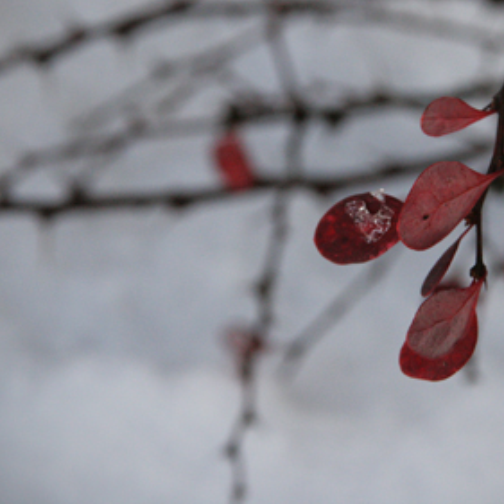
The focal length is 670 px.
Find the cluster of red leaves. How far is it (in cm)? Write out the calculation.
Pixel: (418, 234)
Edge pixels: (425, 377), (429, 104)
Apparent size = sqrt((429 - 425)^2 + (377 - 104)^2) = 273 px
True size ≈ 4.6 cm
Depth = focal length * true size / apparent size = 670 * 4.6 / 273 = 11.3 cm
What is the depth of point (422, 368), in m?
0.115
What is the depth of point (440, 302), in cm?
11.3
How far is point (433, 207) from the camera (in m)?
0.107
